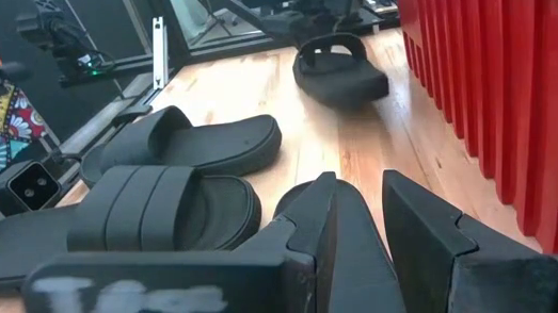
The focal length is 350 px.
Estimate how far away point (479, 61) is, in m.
0.229
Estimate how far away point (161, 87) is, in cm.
65.0
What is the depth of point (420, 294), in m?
0.076
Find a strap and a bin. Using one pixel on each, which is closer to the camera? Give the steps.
Strap: at (136, 147), depth ≈ 35.4 cm
Bin: at (533, 18), depth ≈ 15.2 cm
Depths: 15.2 < 35.4
Answer: bin
